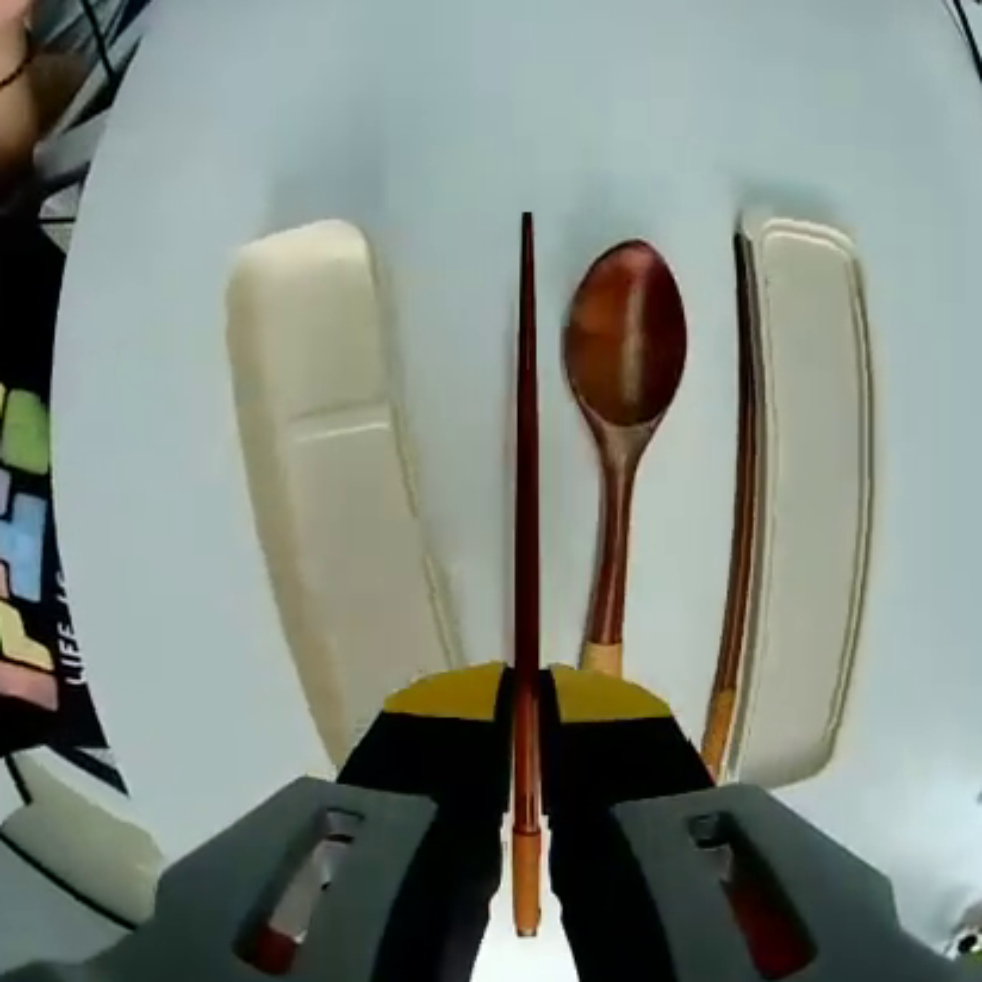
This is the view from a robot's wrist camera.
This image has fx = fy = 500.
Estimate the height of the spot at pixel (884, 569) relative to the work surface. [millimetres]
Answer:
0 mm
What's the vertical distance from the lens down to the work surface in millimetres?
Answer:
161 mm
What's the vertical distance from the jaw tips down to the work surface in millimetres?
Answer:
34 mm
